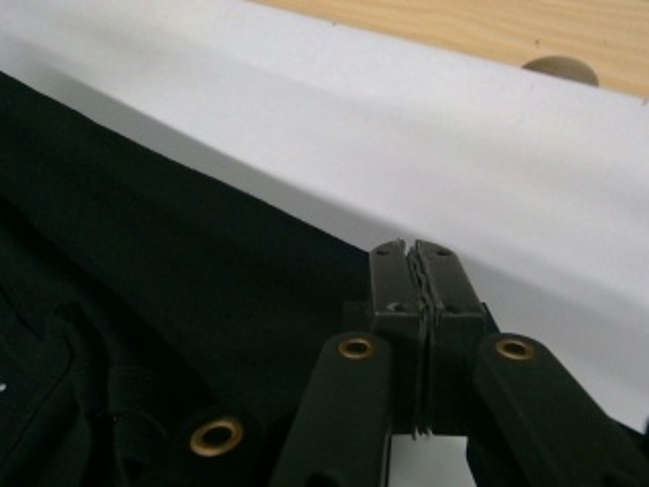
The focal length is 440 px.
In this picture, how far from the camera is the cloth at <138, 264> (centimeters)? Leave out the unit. 21.2
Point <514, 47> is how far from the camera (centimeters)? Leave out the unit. 27.4
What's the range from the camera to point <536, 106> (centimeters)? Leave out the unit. 22.5
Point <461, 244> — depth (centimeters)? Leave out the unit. 20.6
